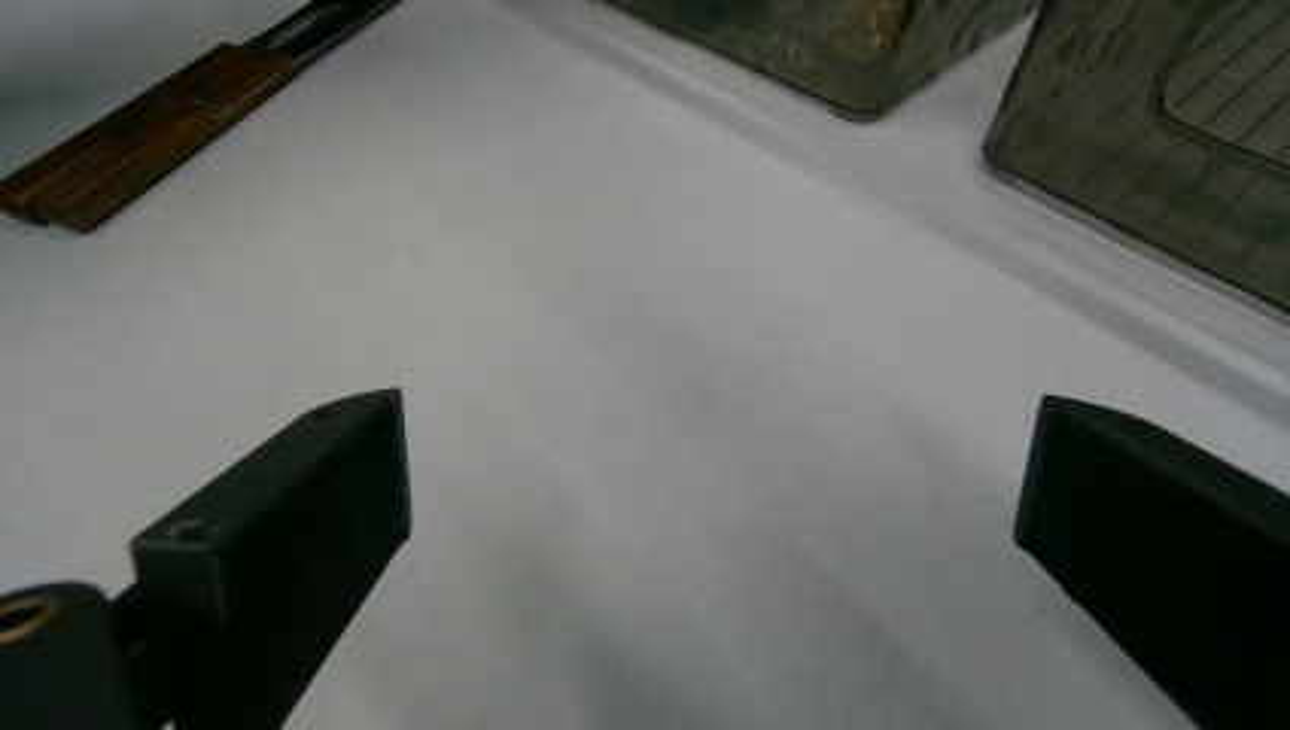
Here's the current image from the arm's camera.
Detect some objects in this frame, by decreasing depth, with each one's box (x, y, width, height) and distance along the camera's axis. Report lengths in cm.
brown wooden knife handle: [0, 46, 298, 185], 20.3 cm
clear gray plastic container: [986, 0, 304, 322], 15.2 cm

